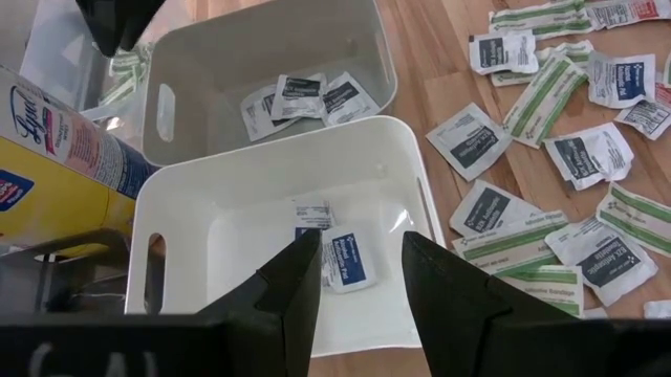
With fingertips that can travel 40 centimeters in a straight line, would the gripper fail to reach the green strip at (x=640, y=234)? -> No.
Given the fingertips' 50 centimeters straight-line range, does the white bin at (x=215, y=199) lie out of range? -> No.
